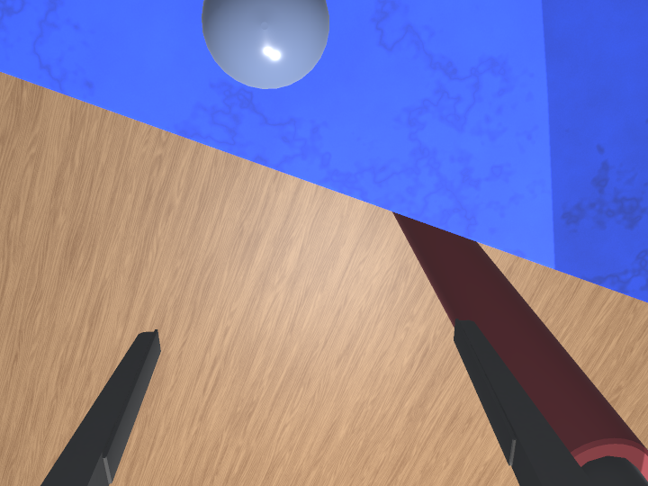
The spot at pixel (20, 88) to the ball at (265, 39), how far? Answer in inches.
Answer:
~38.8 in
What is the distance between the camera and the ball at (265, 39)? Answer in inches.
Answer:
~11.1 in
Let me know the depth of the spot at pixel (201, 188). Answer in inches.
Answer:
~46.6 in
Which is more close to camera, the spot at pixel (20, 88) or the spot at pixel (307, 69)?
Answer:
the spot at pixel (307, 69)
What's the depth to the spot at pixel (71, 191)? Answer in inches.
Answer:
~46.0 in
